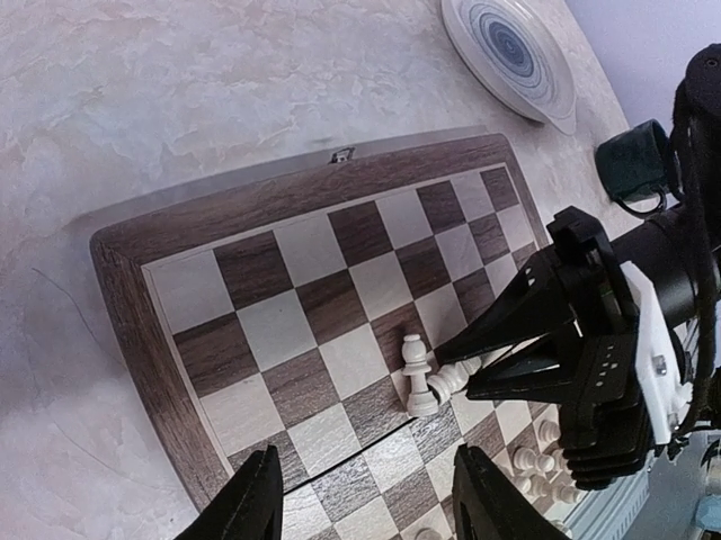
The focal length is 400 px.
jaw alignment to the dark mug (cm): right 30.3, up 4.1
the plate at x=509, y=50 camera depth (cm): 34.8
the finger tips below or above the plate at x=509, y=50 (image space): below
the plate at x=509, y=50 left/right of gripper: right
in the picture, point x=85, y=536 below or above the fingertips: below
